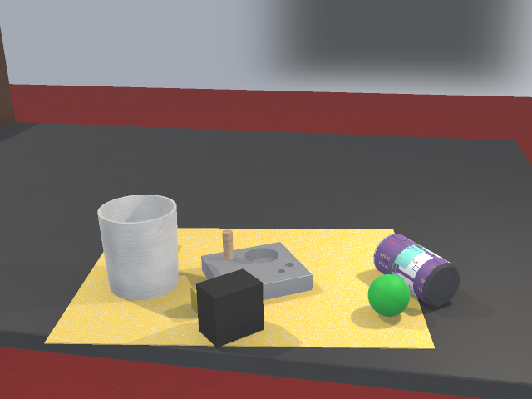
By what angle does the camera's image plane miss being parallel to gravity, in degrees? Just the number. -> 21
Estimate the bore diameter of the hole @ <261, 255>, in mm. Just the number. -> 54
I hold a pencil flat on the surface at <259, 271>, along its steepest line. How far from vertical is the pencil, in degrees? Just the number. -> 90
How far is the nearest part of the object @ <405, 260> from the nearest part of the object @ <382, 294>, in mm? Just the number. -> 16
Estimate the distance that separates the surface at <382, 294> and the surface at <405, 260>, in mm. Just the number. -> 87
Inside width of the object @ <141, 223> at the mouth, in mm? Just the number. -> 105
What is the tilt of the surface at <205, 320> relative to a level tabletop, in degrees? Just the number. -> 90
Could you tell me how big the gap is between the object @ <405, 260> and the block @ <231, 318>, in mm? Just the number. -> 214
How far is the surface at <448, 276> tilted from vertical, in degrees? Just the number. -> 0
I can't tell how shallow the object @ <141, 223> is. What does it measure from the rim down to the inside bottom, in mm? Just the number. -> 120
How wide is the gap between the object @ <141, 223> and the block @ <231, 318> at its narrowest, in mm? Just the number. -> 112
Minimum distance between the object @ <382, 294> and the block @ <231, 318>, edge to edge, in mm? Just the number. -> 147
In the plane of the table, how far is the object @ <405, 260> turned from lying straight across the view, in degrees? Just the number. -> 63
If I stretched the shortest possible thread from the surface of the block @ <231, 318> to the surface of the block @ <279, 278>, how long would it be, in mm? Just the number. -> 28
